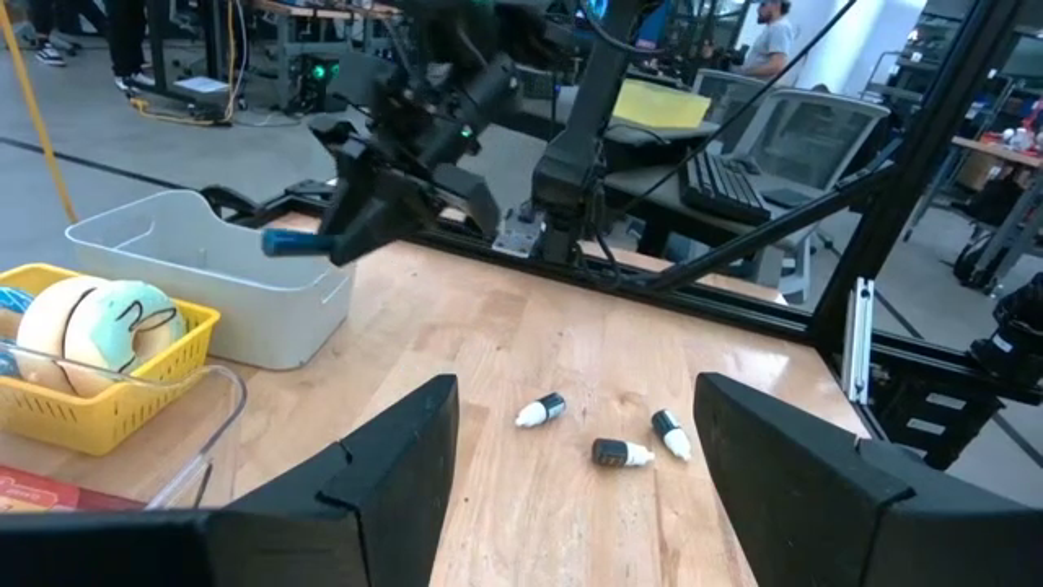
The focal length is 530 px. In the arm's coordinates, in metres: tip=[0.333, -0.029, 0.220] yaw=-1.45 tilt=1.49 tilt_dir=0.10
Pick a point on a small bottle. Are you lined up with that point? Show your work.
Small bottle: pixel (545, 408)
Where the gripper would land if it went straight down: below the image
Gap right in the image ≈ 0.051 m
Gap up in the image ≈ 0.275 m
Image right, in the arm's axes = (cos(yaw), sin(yaw)) = (cos(-1.45), sin(-1.45)) = (0.121, -0.993)
Image up, in the arm's axes = (-sin(yaw), cos(yaw)) = (0.993, 0.121)
Move = gap right × image right + gap up × image up = 0.051 × (0.121, -0.993) + 0.275 × (0.993, 0.121) = (0.279, -0.017) m
New position = tip + move = (0.333, -0.029) + (0.279, -0.017) = (0.612, -0.046) m
Distance to move = √(0.279² + (-0.017)²) = 0.280 m
Lined up (within 0.02 m)? 0.280 ≥ 0.02, so no
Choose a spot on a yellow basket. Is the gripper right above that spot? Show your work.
Yellow basket: pixel (85, 424)
Where the gripper would land if it went straight down: below the image
Gap right in the image ≈ -0.235 m
Gap up in the image ≈ 0.157 m
Image right, in the arm's axes = (cos(yaw), sin(yaw)) = (cos(-1.45), sin(-1.45)) = (0.121, -0.993)
Image up, in the arm's axes = (-sin(yaw), cos(yaw)) = (0.993, 0.121)
Move = gap right × image right + gap up × image up = -0.235 × (0.121, -0.993) + 0.157 × (0.993, 0.121) = (0.127, 0.252) m
New position = tip + move = (0.333, -0.029) + (0.127, 0.252) = (0.460, 0.223) m
Distance to move = √(0.127² + 0.252²) = 0.282 m
Lined up (within 0.02 m)? 0.282 ≥ 0.02, so no
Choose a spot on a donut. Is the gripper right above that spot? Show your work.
Donut: pixel (127, 320)
Where the gripper would land if it went straight down: below the image
Gap right in the image ≈ -0.237 m
Gap up in the image ≈ 0.201 m
Image right, in the arm's axes = (cos(yaw), sin(yaw)) = (cos(-1.45), sin(-1.45)) = (0.121, -0.993)
Image up, in the arm's axes = (-sin(yaw), cos(yaw)) = (0.993, 0.121)
Move = gap right × image right + gap up × image up = -0.237 × (0.121, -0.993) + 0.201 × (0.993, 0.121) = (0.171, 0.260) m
New position = tip + move = (0.333, -0.029) + (0.171, 0.260) = (0.504, 0.231) m
Distance to move = √(0.171² + 0.260²) = 0.311 m
Lined up (within 0.02 m)? 0.311 ≥ 0.02, so no
